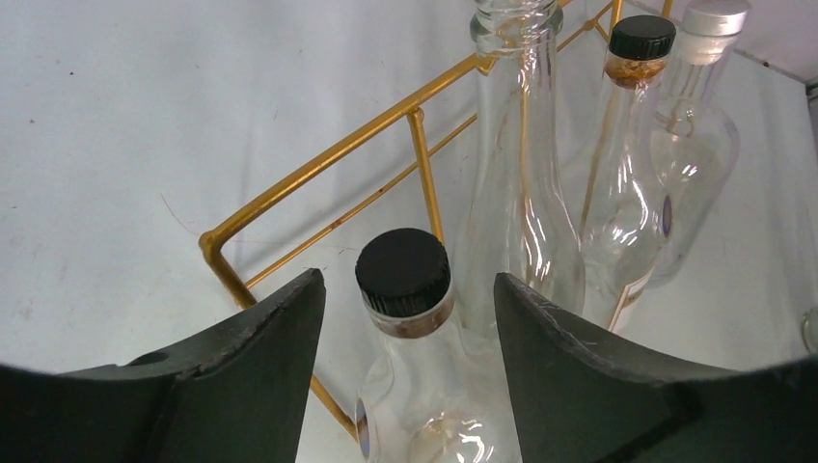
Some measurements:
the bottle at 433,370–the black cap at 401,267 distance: 2 inches.
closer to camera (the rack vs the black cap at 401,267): The black cap.
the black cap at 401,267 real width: 1 inch.
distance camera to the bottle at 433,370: 6 inches.
